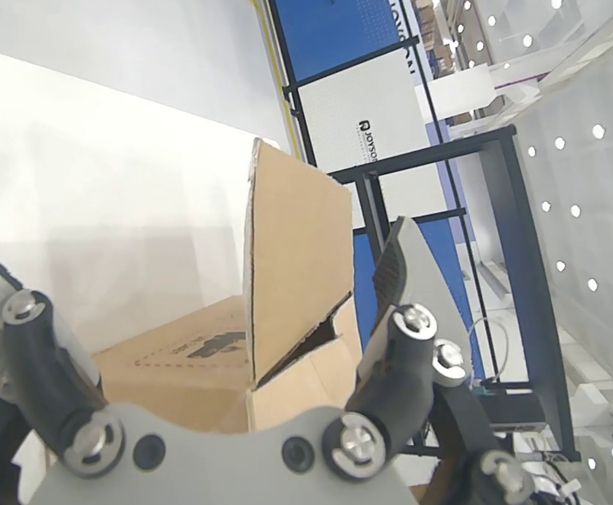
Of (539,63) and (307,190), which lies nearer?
(307,190)

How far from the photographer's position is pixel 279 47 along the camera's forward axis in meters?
3.036

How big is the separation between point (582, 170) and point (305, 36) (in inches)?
162.88

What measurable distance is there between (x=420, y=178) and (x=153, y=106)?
2.876 m

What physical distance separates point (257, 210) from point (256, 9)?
336.3 cm

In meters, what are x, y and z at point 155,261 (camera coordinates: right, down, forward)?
(-0.152, 0.011, 0.339)

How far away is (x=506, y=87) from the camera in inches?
187.50

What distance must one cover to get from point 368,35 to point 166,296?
10.316 feet

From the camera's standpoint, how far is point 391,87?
9.425ft

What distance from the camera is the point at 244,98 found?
227.9 centimetres

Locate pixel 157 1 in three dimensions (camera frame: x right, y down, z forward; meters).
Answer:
(-0.699, -1.222, 1.445)

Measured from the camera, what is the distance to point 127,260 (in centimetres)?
30.1

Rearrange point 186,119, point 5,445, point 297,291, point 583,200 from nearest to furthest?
point 5,445
point 297,291
point 186,119
point 583,200

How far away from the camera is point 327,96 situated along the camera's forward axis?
303.3 cm

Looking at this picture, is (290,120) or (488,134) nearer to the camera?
(488,134)

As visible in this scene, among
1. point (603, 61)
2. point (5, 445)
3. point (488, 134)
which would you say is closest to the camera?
point (5, 445)

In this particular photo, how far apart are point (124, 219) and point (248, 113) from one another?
2228mm

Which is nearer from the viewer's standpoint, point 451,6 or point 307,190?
point 307,190

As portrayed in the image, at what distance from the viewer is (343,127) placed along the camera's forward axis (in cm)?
305.1

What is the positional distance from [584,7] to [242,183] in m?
4.786

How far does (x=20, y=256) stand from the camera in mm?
204

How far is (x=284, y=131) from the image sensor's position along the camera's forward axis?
294.5 centimetres

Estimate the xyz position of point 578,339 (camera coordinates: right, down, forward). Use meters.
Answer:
(3.898, 1.233, 5.926)
